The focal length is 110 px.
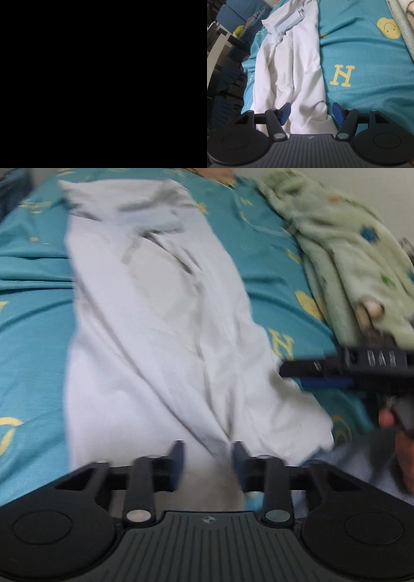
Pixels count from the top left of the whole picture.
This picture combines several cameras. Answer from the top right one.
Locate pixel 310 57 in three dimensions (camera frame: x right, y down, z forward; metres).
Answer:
(0.000, -0.059, 0.239)

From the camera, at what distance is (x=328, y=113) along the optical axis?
0.622 feet

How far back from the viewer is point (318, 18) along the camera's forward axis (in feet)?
1.018

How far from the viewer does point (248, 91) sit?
0.393m

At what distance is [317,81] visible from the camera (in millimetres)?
209

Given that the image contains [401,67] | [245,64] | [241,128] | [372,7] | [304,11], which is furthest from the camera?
[245,64]

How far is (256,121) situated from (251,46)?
568mm

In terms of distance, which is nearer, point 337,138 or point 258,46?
point 337,138

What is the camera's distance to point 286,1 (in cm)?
58.5

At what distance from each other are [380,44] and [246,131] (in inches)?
9.93

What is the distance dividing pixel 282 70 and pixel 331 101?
0.526 feet

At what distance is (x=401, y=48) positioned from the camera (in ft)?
0.518

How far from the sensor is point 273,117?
0.086 m

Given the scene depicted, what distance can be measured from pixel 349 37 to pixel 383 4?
7.93 inches

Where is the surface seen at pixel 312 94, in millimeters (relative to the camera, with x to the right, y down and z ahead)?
(4, 20, 198)

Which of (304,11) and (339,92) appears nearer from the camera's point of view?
(339,92)

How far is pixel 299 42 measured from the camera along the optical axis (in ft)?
0.897

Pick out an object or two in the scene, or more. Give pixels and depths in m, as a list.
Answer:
- white garment (292, 70): 0.244 m
- teal sheet (368, 58): 0.187 m
- blue chair (236, 7): 0.888 m
